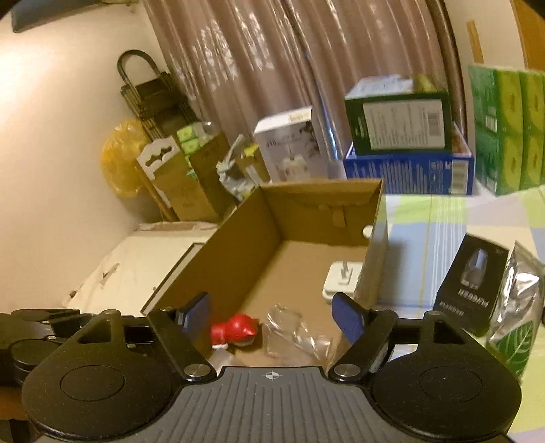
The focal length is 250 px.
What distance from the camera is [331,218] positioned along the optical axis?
0.403 metres

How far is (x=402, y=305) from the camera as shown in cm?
30.6

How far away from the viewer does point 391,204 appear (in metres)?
0.473

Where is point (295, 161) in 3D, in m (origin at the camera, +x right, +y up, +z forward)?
(0.055, 0.169, 0.560)

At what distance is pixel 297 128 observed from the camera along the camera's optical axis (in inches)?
20.02

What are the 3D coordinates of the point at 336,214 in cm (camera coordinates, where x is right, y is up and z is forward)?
(10.1, 3.3, 39.3)

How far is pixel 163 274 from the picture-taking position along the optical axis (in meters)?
1.049

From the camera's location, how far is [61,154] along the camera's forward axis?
1061mm

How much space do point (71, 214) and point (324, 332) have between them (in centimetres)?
155.2

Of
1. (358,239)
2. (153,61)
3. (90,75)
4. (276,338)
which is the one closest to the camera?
(276,338)

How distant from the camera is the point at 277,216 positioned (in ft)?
1.514

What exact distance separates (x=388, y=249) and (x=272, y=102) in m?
1.412

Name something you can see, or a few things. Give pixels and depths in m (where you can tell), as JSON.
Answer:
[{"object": "toy", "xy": [235, 332], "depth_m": 0.318}, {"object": "container", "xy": [292, 336], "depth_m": 0.328}, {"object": "black mouse box", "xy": [471, 290], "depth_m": 0.232}, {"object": "silver-green pouch", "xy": [514, 324]}]

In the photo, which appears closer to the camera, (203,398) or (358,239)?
(203,398)

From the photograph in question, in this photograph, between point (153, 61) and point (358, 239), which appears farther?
point (153, 61)

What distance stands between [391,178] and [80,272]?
167.6 centimetres

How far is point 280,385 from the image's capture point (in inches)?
2.06

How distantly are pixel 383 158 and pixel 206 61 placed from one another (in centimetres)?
158.8
